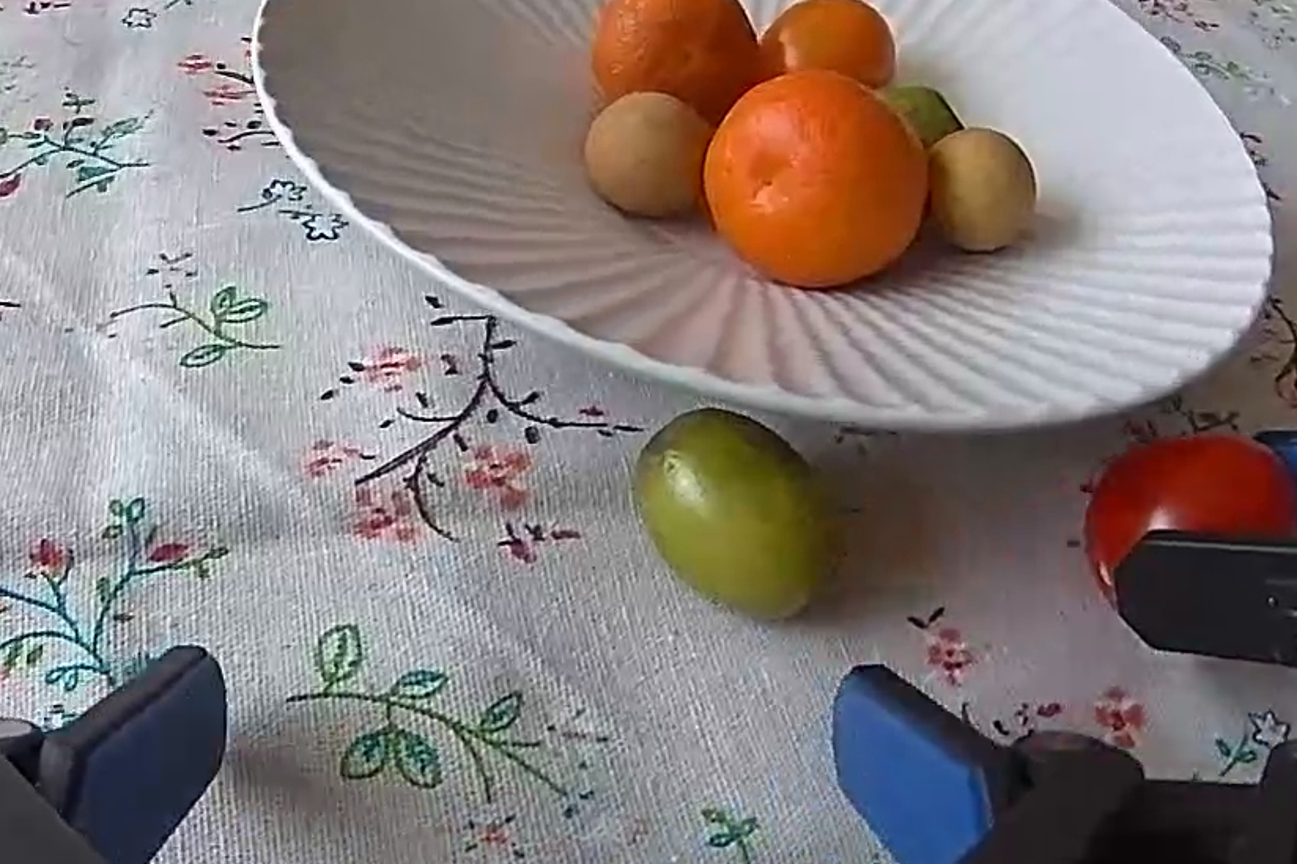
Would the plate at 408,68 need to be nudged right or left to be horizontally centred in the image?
Right

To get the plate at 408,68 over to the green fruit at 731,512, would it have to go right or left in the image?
Right

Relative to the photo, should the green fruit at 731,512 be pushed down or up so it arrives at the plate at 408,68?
Up

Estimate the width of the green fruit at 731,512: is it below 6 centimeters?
Yes

